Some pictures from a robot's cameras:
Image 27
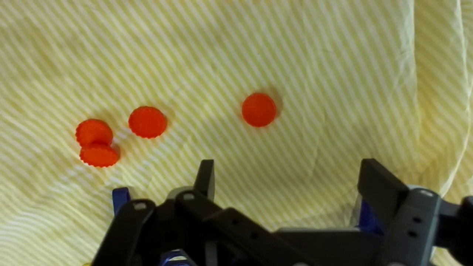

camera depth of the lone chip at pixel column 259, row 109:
24.8 centimetres.
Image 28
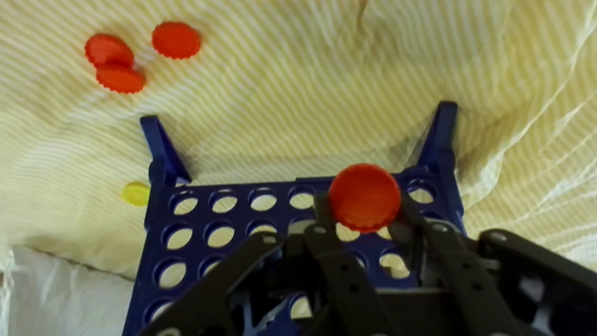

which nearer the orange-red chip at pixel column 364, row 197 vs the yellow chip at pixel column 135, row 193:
The orange-red chip.
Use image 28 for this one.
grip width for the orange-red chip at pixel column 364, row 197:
3.1 centimetres.
